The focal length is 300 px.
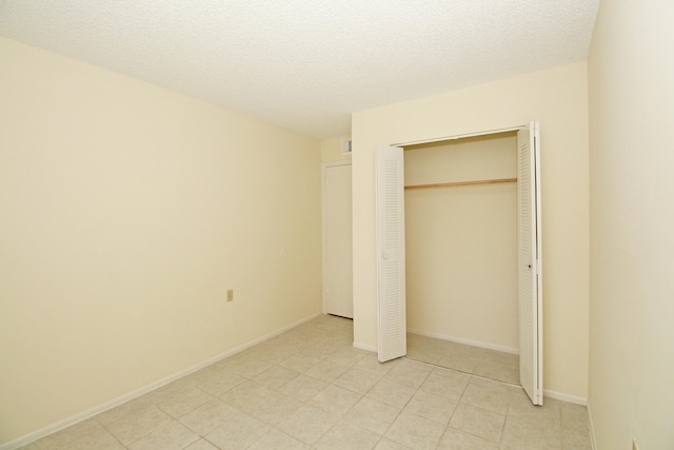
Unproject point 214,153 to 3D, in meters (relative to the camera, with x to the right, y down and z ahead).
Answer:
(-1.25, -0.73, 3.09)

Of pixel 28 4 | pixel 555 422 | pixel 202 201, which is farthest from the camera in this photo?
pixel 202 201

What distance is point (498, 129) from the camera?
2.57 metres

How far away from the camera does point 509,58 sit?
221cm

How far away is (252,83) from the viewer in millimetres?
2580

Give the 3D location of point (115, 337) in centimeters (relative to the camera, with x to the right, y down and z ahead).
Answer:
(-173, 88, 237)

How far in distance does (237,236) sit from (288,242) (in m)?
0.78

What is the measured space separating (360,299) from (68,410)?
8.19ft

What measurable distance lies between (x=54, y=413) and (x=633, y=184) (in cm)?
346

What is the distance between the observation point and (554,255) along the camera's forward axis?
2.35 meters

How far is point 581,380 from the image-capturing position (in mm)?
2275

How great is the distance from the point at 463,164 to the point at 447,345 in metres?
2.01

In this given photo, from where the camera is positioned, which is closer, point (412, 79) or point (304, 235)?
point (412, 79)

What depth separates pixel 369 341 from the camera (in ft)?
10.8

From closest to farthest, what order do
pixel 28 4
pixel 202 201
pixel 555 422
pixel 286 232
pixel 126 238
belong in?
1. pixel 28 4
2. pixel 555 422
3. pixel 126 238
4. pixel 202 201
5. pixel 286 232

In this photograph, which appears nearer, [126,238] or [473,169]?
[126,238]

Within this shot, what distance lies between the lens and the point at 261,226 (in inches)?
142

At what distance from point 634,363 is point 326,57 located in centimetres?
230

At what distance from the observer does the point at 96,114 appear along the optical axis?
7.47 feet

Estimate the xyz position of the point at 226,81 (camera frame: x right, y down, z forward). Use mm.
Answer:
(-919, -1196, 2543)

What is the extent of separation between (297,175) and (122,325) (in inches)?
99.2

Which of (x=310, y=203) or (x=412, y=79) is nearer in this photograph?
(x=412, y=79)

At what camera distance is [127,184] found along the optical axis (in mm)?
2449
